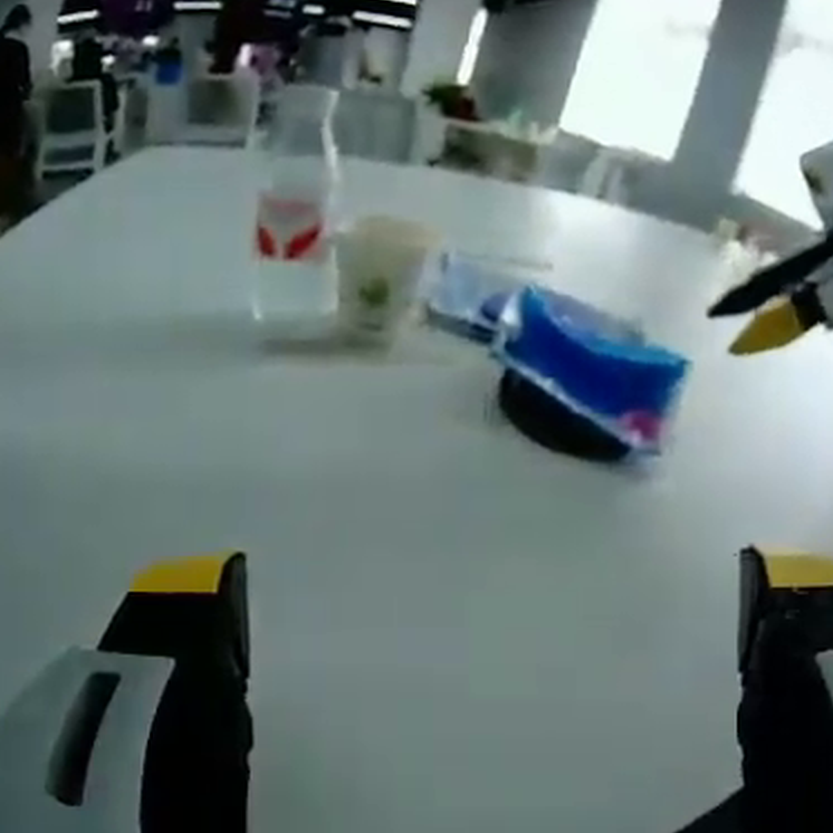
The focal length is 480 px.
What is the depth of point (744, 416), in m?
0.393
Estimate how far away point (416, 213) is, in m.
0.690
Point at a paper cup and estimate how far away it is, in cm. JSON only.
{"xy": [380, 251], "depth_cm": 30.5}
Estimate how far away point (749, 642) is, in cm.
7.6
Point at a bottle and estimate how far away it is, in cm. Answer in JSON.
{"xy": [295, 284], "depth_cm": 30.2}
